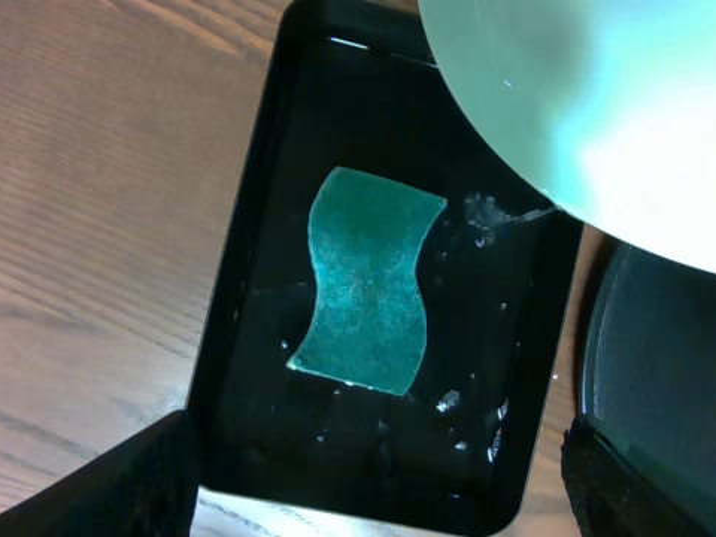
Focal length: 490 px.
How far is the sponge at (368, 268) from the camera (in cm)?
29.4
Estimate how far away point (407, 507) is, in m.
0.288
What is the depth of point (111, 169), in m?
0.279
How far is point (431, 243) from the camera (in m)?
0.296
